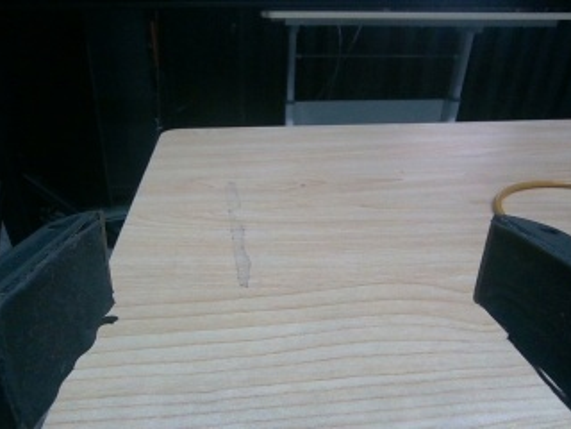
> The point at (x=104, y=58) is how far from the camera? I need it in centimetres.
~117.9 centimetres
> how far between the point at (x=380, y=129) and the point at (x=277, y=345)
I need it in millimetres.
~406 millimetres
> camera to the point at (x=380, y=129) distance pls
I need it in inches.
~20.5 inches
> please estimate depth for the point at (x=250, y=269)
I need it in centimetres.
~22.8 centimetres
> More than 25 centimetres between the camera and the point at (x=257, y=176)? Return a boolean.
true
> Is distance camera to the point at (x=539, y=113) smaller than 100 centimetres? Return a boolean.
false
